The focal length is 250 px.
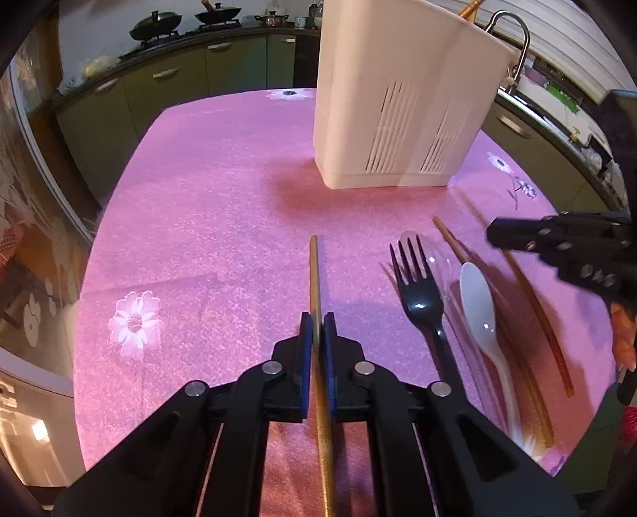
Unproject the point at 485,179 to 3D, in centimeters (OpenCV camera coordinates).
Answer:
(21.3, -10.2, 24.5)

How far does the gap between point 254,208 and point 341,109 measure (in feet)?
0.305

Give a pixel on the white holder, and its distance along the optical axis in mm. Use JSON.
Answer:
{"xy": [402, 103], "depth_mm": 131}

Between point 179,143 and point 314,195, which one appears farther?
point 179,143

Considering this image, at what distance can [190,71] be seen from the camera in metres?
0.896

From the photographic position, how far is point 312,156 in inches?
8.63

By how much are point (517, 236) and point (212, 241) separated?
20.5 centimetres

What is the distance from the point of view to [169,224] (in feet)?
0.525

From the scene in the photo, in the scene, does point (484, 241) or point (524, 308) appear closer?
point (524, 308)

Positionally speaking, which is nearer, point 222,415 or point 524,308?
point 222,415

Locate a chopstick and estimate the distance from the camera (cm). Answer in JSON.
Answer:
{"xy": [315, 278], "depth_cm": 14.5}

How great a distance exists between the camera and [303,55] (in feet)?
3.114

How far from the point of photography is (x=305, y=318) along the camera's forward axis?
11.6cm

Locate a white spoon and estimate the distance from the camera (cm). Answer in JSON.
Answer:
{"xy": [480, 306], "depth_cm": 13.4}

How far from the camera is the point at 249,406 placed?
6.2 cm

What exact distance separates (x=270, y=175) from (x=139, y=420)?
20.4cm

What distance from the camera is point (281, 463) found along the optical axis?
88mm

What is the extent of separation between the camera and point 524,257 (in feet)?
0.590

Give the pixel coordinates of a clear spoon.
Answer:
(438,259)

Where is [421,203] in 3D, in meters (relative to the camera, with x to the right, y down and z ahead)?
(0.091, -0.050, 0.198)

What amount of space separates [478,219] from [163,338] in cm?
27.0

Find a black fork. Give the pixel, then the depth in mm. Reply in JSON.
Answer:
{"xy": [422, 302], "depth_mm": 137}

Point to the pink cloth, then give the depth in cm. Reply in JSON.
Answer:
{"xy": [199, 219], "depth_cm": 16.5}
